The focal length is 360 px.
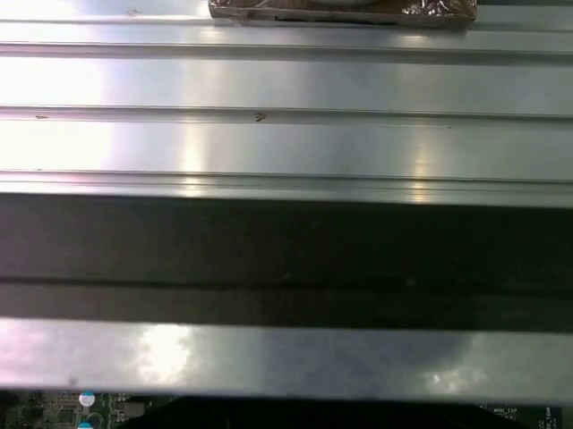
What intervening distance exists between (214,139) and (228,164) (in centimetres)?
1.8

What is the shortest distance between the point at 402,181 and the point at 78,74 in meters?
0.211

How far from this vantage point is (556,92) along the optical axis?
8.49 inches

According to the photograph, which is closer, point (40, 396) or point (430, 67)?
point (40, 396)

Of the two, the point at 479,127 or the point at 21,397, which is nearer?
the point at 21,397

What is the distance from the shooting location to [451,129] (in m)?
0.218

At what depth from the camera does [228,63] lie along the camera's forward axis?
0.217 meters

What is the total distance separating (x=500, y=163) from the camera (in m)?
0.217

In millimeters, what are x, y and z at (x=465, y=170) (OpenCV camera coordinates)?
(111, -30, 217)

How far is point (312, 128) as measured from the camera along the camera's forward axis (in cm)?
21.9

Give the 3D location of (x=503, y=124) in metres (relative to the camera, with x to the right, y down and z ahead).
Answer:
(0.136, -0.058, 0.218)

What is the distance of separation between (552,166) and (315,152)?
0.146 m

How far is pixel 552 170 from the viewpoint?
216 mm

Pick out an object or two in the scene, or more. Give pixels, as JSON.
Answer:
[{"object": "case wall", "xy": [286, 260]}]

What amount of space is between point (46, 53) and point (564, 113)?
32.1cm

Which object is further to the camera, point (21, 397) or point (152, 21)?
point (152, 21)

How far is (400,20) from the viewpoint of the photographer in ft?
0.695

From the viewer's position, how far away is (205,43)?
217mm
